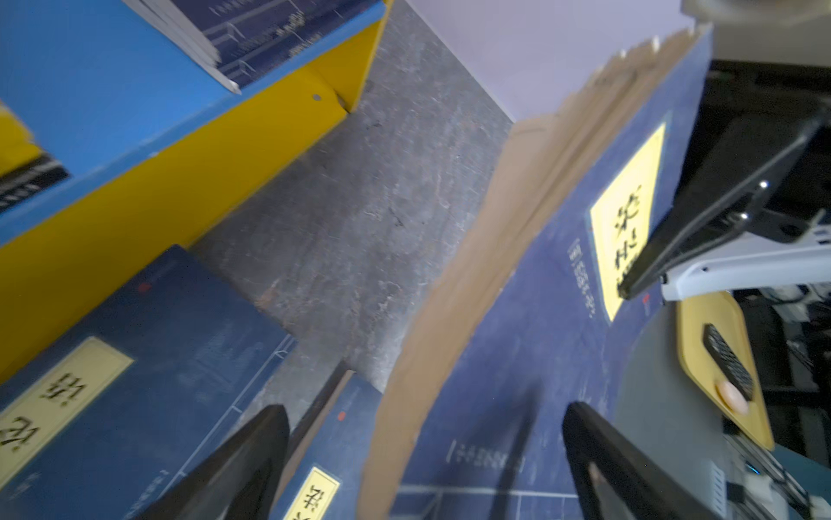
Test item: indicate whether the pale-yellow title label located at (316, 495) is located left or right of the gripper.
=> Left.
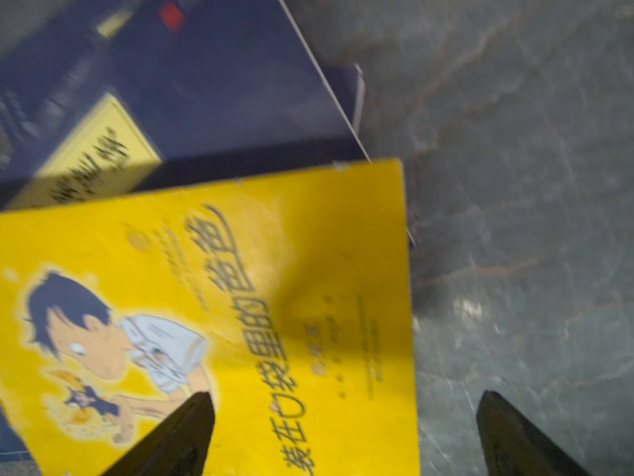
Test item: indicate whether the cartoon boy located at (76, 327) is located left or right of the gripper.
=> Left.
